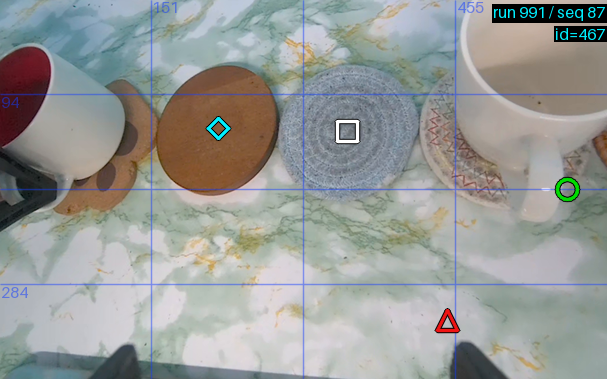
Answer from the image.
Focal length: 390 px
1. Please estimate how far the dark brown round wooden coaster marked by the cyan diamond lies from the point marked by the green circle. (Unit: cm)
25.4 cm
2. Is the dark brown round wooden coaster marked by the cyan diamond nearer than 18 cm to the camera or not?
nope
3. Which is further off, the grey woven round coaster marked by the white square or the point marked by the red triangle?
the grey woven round coaster marked by the white square
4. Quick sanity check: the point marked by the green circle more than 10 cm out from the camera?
yep
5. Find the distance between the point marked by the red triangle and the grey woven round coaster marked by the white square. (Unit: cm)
13.8 cm
